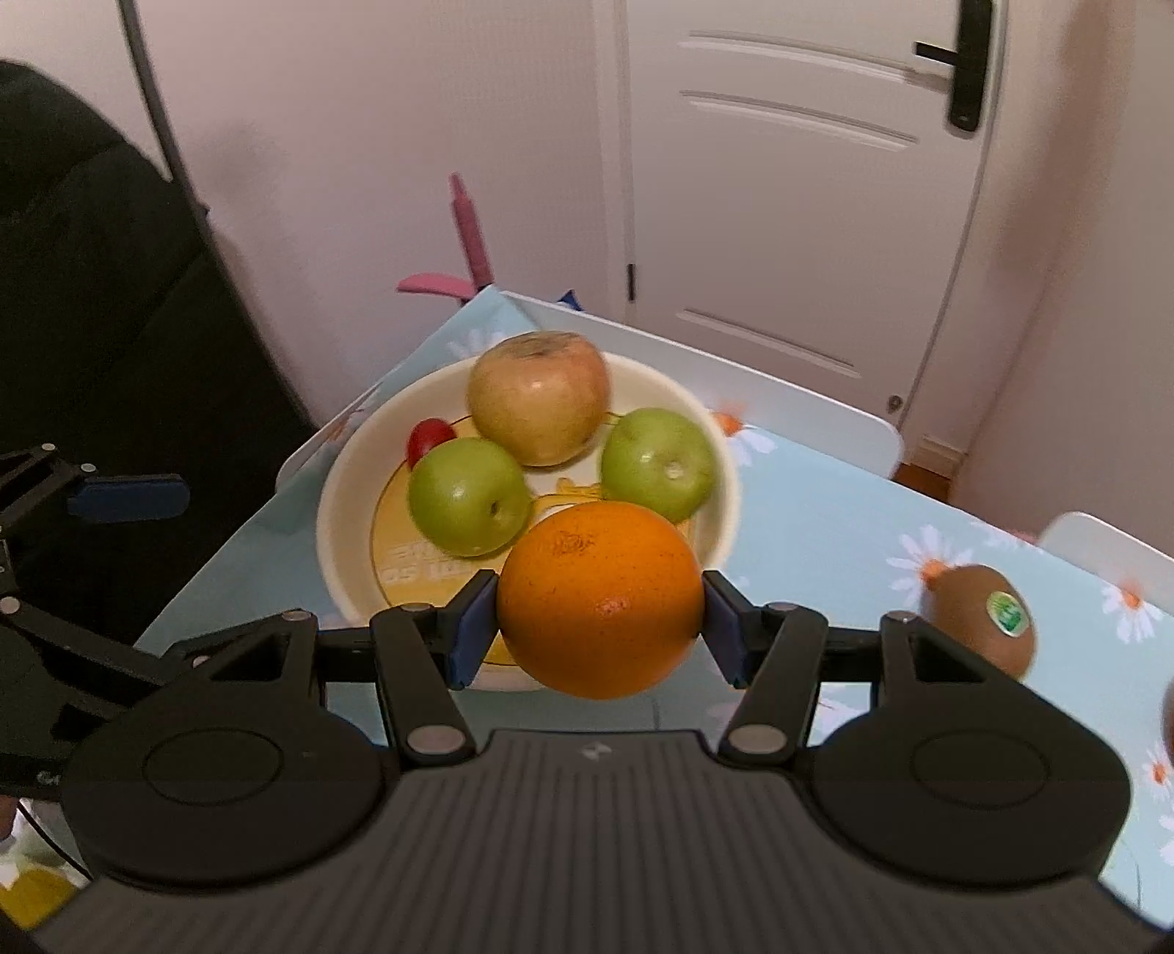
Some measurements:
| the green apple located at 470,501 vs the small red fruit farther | The small red fruit |
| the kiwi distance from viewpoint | 189 millimeters |
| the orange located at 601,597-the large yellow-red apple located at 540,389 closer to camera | The orange |
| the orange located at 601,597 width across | 48 millimeters |
